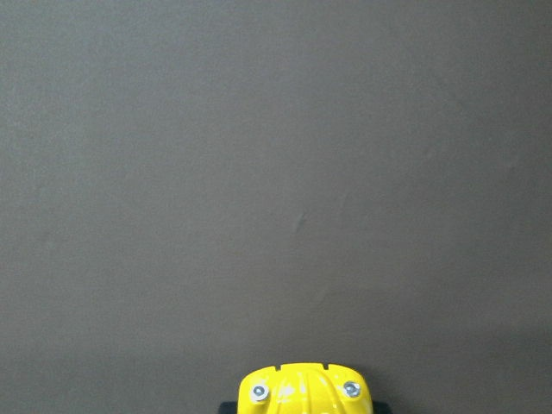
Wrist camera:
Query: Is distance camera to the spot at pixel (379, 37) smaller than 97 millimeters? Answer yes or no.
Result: No
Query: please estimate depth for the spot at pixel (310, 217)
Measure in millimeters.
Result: About 167 millimeters from the camera.
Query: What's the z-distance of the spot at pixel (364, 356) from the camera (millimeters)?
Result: It's 164 millimeters away.
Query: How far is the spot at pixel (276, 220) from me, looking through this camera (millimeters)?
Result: Maybe 166 millimeters.
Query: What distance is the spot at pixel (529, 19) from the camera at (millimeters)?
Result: 175 millimeters from the camera.
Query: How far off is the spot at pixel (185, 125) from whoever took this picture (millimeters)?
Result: I'd estimate 167 millimeters.
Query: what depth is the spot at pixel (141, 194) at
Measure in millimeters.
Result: Depth: 164 millimeters.
